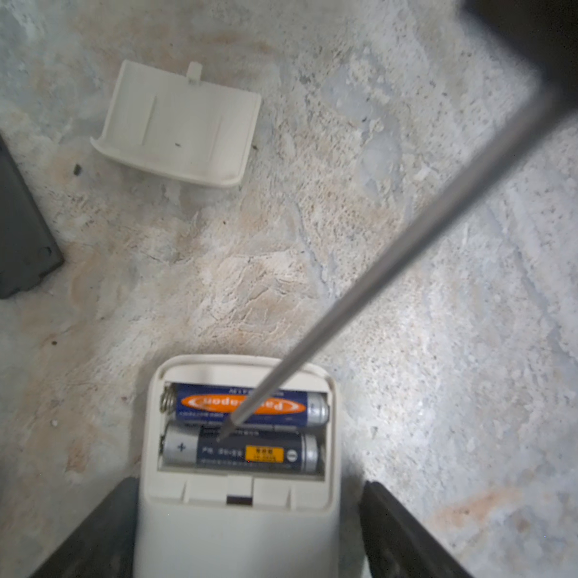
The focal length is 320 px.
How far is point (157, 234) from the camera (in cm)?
10.8
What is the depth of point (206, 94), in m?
0.112
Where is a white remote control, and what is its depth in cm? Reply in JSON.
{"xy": [235, 530], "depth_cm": 8.5}
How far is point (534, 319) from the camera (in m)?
0.108
